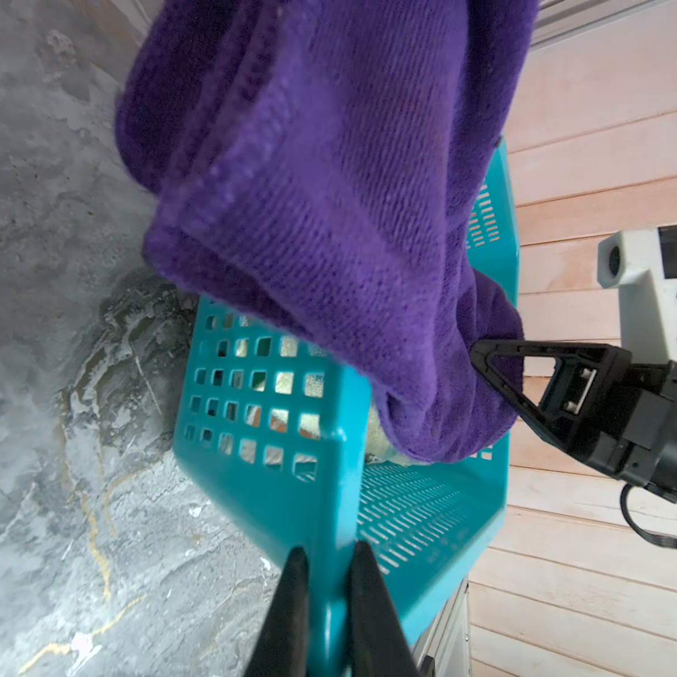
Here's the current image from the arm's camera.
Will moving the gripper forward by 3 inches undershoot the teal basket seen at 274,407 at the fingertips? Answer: no
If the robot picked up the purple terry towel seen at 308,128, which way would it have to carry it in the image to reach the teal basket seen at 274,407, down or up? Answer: down
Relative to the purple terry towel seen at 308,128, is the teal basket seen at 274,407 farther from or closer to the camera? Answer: farther
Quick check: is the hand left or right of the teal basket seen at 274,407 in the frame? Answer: right
